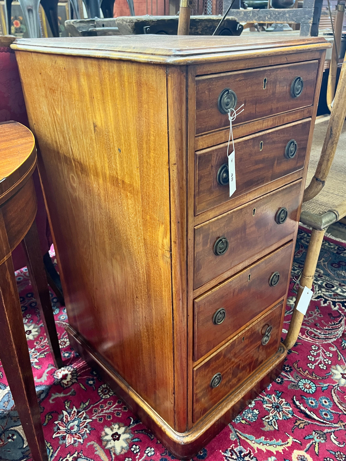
[request] Which is further into the scene, the tapered table leg @ [41, 290] or the top drawer @ [253, 93]?
[reply] The tapered table leg.
[request] How far is the white paper price tag @ [232, 154] located from the tapered table leg @ [41, 290]? Report lengths in mm.
[reply] 662 mm.
[request] From the image, estimate how long the white paper price tag @ [232, 154] really is. Report lengths in mm.
[reply] 160 mm.
[request] Is the tapered table leg @ [41, 290] more than 20 mm in width? Answer yes or no.
[reply] Yes.
[request] Would you mind estimating how wide the white paper price tag @ [232, 154] is? Report lengths in mm.
[reply] 14 mm.
